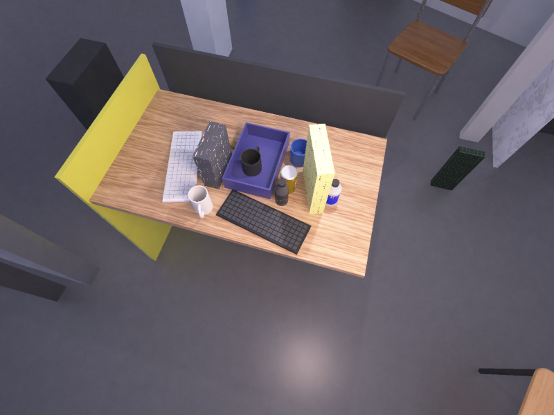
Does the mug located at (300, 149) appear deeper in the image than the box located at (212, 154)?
Yes.
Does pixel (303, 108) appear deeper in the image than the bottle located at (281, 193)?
Yes.
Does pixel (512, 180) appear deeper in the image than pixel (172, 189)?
Yes.
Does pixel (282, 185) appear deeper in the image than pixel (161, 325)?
No.
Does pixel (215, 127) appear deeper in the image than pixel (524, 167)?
No.
